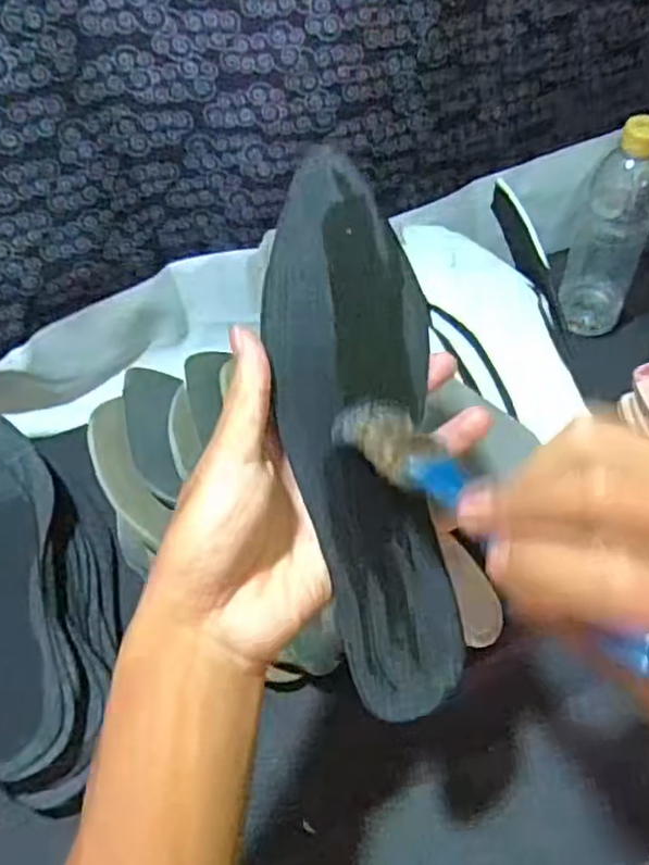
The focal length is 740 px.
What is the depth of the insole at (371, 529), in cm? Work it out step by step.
Edge pixels: (324, 147), (389, 721)
Actual span ≈ 24.6 cm
Apparent span = sqrt((389 - 324)^2 + (721 - 147)^2) = 578 px
Depth = focal length * actual span / apparent span = 740 * 24.6 / 578 = 31.5 cm
